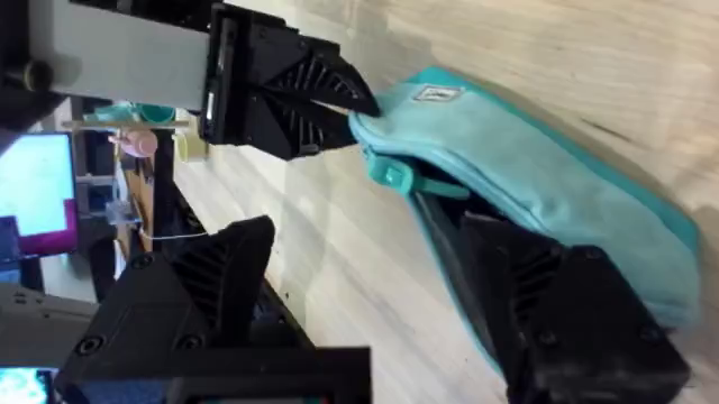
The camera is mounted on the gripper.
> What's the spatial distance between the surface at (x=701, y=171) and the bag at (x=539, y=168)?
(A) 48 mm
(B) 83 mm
B
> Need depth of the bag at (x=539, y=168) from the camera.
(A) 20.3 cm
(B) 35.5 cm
A
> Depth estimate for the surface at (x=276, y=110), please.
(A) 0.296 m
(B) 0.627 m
A
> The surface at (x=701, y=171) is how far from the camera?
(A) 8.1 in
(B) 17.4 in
A
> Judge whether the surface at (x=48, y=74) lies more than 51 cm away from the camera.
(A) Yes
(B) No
B
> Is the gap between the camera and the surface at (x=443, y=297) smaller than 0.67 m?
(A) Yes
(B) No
A
